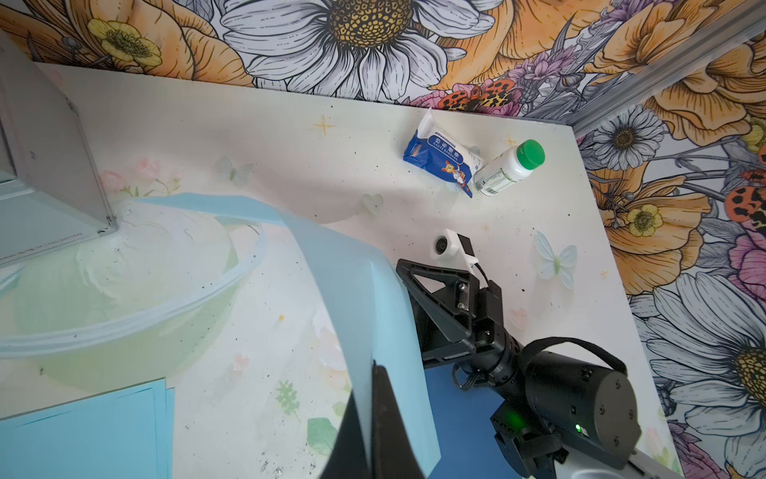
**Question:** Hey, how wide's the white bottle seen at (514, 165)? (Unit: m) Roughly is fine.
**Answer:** The white bottle seen at (514, 165) has a width of 0.05 m.

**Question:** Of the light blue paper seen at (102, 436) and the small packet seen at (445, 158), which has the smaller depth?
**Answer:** When the light blue paper seen at (102, 436) and the small packet seen at (445, 158) are compared by distance to the camera, the closer is the light blue paper.

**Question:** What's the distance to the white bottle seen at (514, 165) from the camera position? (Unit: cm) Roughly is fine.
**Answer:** The range from the camera to the white bottle seen at (514, 165) is 41 cm.

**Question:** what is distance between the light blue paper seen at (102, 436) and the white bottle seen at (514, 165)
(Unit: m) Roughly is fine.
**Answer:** The Euclidean distance from the light blue paper seen at (102, 436) to the white bottle seen at (514, 165) measures 0.57 m.

